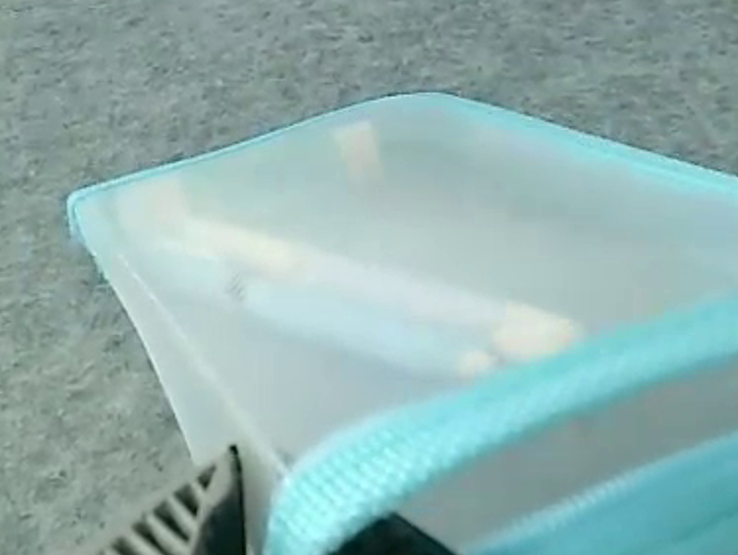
> Of the two, the surface at (38, 187) and the surface at (75, 12), which one is farther back?
the surface at (75, 12)
> I'm wondering how far the surface at (22, 130) is from the surface at (87, 268). [cm]
9.2 centimeters
> What is the distance between the surface at (38, 187) and the surface at (369, 459), measured point to point? [cm]
25.2 centimeters
> What's the depth of the surface at (22, 130) in this frame? [cm]
34.8 centimeters
> The surface at (378, 60) is how far from the surface at (75, 12)? [cm]
15.4 centimeters
> Looking at this photo, what's the depth of the surface at (441, 109)? [cm]
29.8 centimeters
> What's the range from the camera to the surface at (378, 60)? [cm]
34.5 centimeters
